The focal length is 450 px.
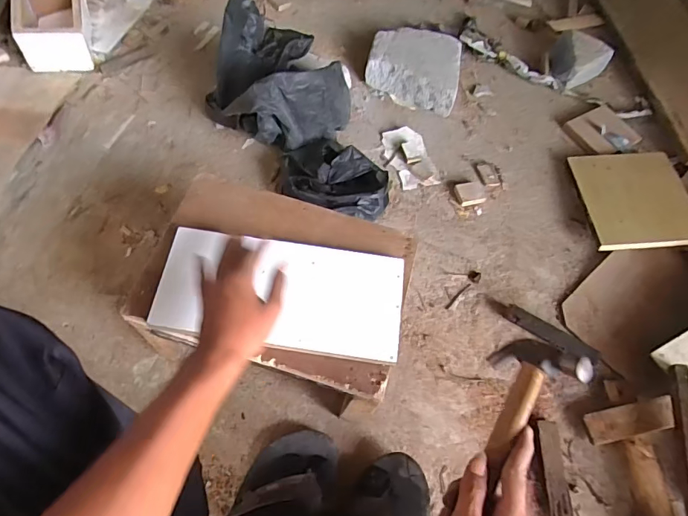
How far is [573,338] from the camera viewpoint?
2.571 feet

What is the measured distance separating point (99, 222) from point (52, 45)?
1.333ft

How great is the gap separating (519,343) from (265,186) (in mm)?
572

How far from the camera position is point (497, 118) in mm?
1017

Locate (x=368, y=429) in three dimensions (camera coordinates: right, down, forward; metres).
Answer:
(0.037, 0.263, 0.694)

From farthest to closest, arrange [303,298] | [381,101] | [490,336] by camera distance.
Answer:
[381,101], [490,336], [303,298]

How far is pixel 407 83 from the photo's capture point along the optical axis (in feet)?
3.250

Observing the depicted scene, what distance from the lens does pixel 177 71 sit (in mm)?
978

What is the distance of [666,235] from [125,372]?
39.32 inches

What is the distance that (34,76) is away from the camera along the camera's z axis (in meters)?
0.925

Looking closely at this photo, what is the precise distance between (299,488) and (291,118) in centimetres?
59.2

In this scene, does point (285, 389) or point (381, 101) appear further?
point (381, 101)

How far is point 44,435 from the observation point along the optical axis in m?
0.326

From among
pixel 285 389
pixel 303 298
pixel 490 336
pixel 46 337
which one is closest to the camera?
pixel 46 337

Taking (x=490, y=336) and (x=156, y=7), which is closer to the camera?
(x=490, y=336)

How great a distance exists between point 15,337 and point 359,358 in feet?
1.074

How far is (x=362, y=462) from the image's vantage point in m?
0.666

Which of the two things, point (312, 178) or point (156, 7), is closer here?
point (312, 178)

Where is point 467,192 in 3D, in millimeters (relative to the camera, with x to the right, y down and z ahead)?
(243, -130, 902)

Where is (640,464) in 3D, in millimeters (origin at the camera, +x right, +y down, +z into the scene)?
(449, 314, 706)

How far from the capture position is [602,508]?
677 mm

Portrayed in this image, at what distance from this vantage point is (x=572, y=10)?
121.9cm

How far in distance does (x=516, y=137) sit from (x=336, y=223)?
23.32 inches
